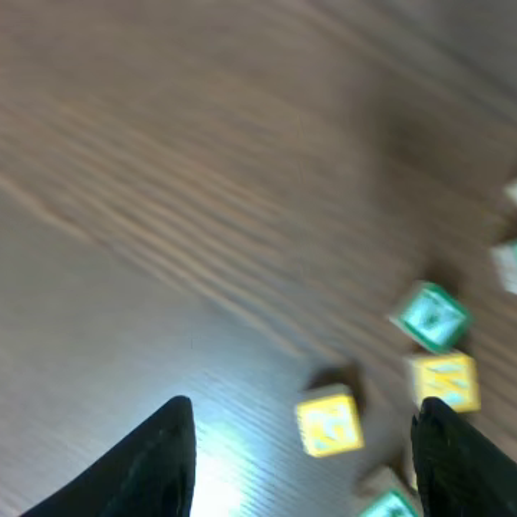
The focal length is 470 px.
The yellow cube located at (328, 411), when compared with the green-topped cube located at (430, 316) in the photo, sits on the left.
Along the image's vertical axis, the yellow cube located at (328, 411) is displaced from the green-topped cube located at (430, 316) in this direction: down.
